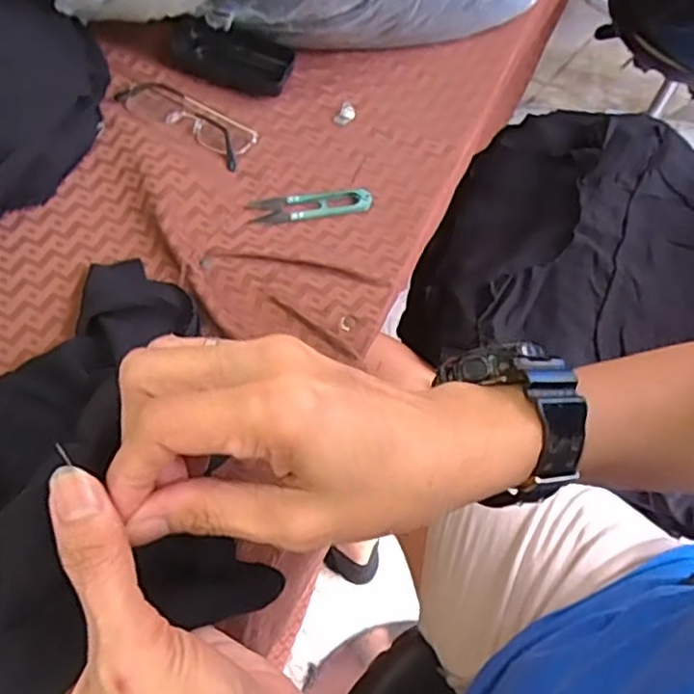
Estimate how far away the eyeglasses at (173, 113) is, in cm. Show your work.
Opposite edges: (132, 86), (246, 153)
Actual size ~ 11.5 cm
Apparent size = sqrt((246 - 132)**2 + (153 - 86)**2) = 132 px
Focal length ~ 660 px
Distance from the camera = focal length * actual size / apparent size = 660 * 11.5 / 132 = 57.5 cm
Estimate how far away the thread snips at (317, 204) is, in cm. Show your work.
Opposite edges: (248, 209), (372, 195)
Actual size ~ 10.3 cm
Apparent size = sqrt((372 - 248)**2 + (209 - 195)**2) = 125 px
Distance from the camera = focal length * actual size / apparent size = 660 * 10.3 / 125 = 54.4 cm
